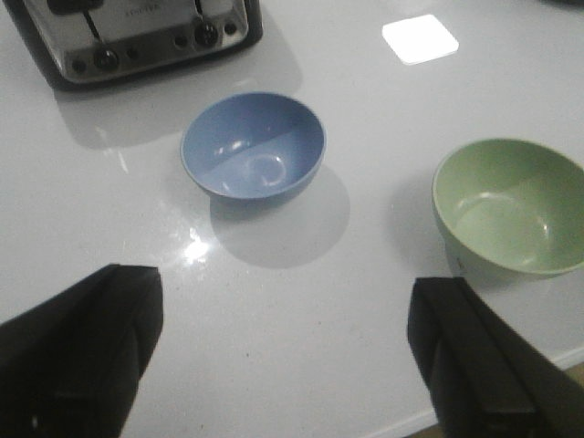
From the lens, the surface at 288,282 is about 388 millimeters away.
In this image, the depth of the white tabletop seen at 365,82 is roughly 530 millimeters.
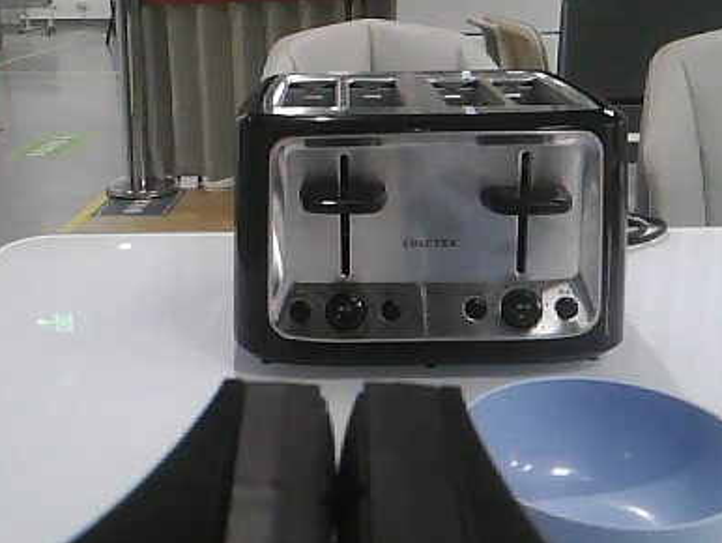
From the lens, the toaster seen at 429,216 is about 593 millimeters away.
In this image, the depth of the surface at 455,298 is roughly 607 millimeters.
